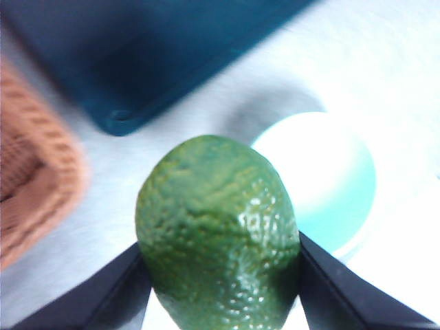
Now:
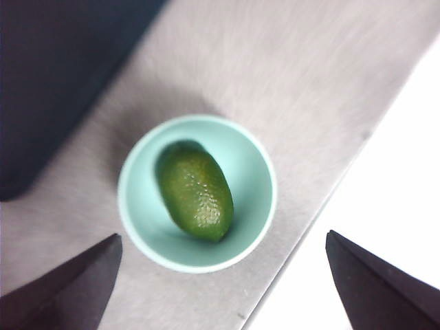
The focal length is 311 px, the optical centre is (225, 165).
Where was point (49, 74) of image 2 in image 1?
[197, 28]
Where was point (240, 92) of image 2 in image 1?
[353, 104]
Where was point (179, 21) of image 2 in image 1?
[326, 20]
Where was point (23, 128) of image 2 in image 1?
[155, 71]
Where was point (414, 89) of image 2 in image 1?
out of view
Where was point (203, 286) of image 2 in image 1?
hidden
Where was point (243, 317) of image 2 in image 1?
hidden
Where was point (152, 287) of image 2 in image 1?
hidden
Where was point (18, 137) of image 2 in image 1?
[148, 78]
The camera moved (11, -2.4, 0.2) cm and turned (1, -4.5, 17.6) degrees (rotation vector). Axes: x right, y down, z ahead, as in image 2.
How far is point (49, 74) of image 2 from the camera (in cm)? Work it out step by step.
Same point in image 1: (197, 28)
Lens distortion: small
Corrected for the turn = (197, 28) rotated by (-1, 4.5, -17.6) degrees = (183, 46)
Shift in x = 183 - 49 = 134 px
Pixels from centre = 183 - 225 = -42 px
Depth = (focal length · move right - pixels from centre · move ahead) / shift = (311 · 11 - (-42) · 0.2) / 134 = (3421 - (-8.4)) / 134 = 3429.4 / 134 = 25.6 cm
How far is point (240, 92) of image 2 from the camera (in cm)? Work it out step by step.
Same point in image 1: (353, 104)
Lens distortion: small
Corrected for the turn = (353, 104) rotated by (-1, 4.5, -17.6) degrees = (357, 67)
Shift in x = 357 - 240 = 117 px
Pixels from centre = 357 - 225 = 132 px
Depth = (focal length · move right - pixels from centre · move ahead) / shift = (311 · 11 - 132 · 0.2) / 117 = (3421 - 26.4) / 117 = 3394.6 / 117 = 29.0 cm
